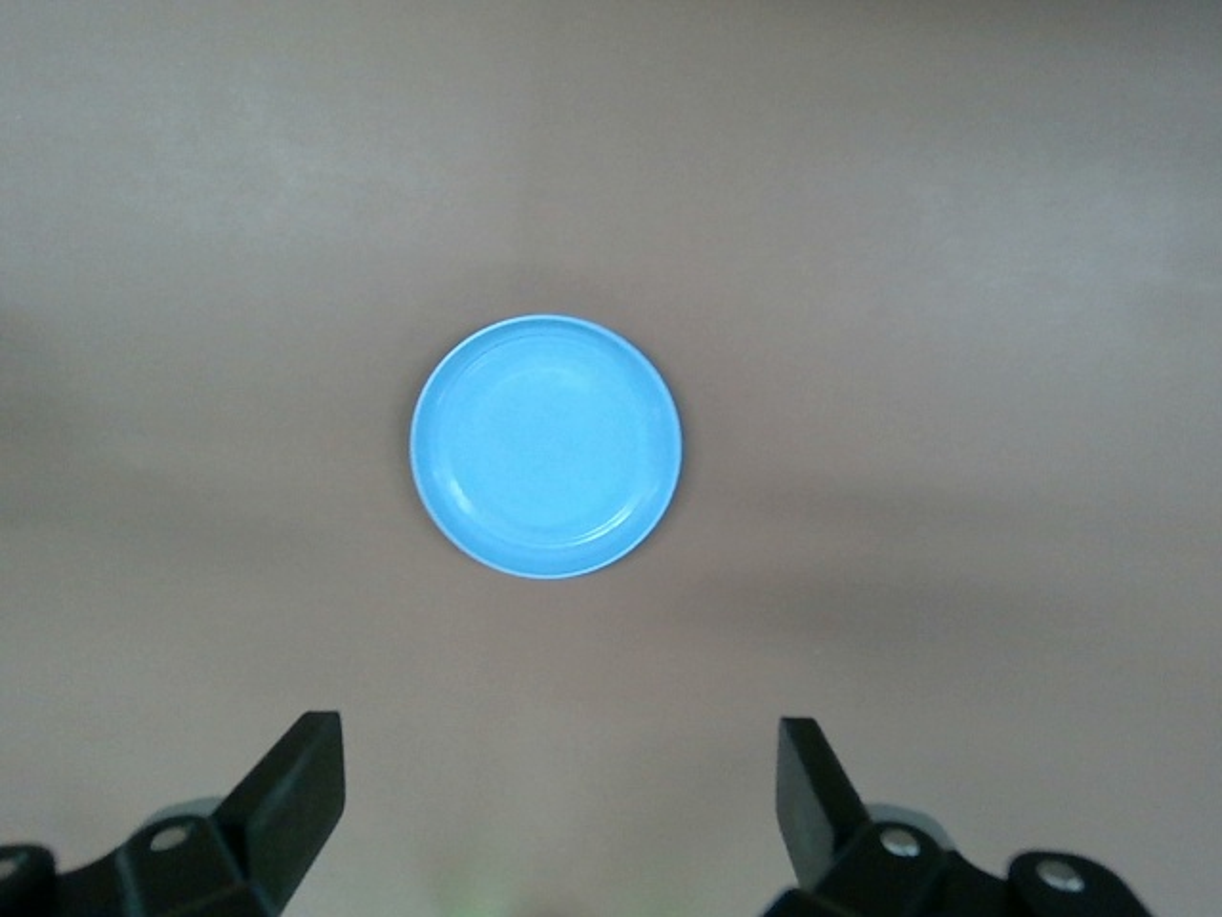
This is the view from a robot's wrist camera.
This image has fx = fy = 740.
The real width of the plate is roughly 0.203 metres.
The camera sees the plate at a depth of 0.567 metres.
